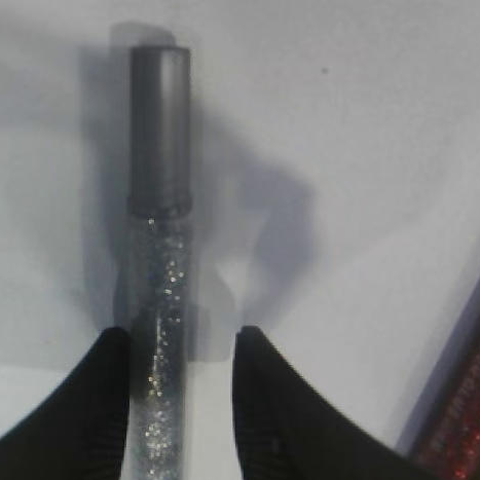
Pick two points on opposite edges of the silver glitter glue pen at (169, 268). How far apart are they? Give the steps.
True span ≈ 1.2 cm
Opposite edges: (136, 268), (190, 268)
Apparent span = 190 − 136 = 54 px
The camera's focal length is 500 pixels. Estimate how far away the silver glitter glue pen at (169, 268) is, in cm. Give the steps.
Depth = focal length × true span / apparent span = 500 × 1.2 / 54 = 11.1 cm
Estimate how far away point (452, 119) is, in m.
0.113
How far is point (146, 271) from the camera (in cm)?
10.8
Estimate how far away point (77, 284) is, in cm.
11.9
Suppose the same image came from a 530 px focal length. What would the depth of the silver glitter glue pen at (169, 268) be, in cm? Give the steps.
Depth = focal length × true span / apparent span = 530 × 1.2 / 54 = 11.8 cm
